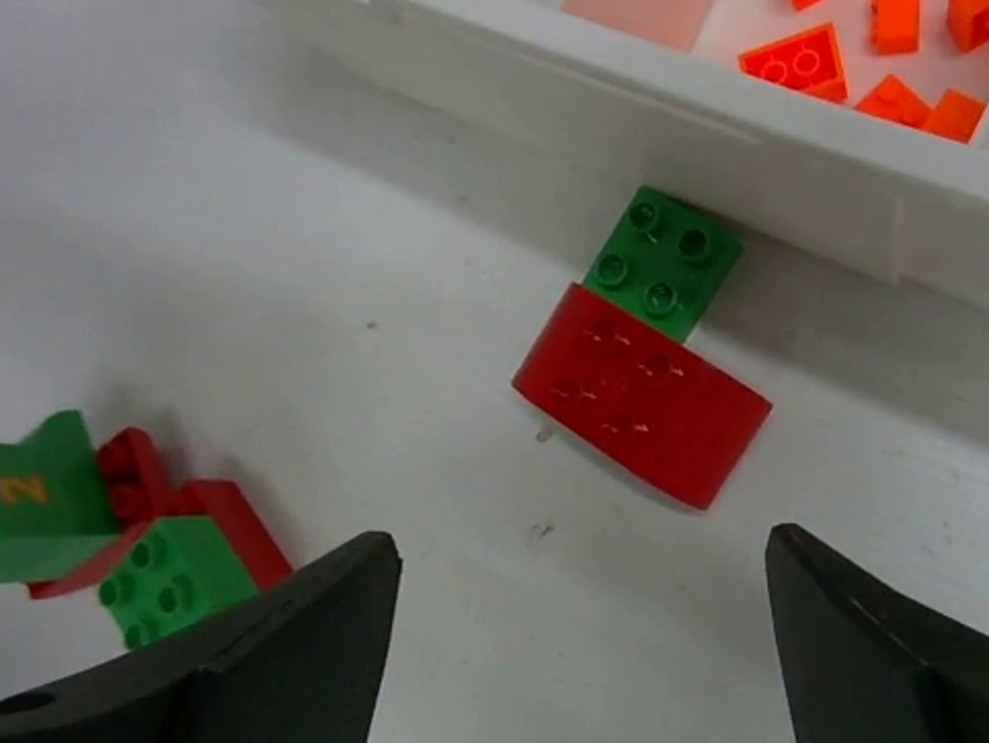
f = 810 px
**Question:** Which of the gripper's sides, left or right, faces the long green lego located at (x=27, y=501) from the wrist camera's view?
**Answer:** Left

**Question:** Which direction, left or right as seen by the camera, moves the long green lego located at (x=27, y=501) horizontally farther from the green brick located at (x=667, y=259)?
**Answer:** Left

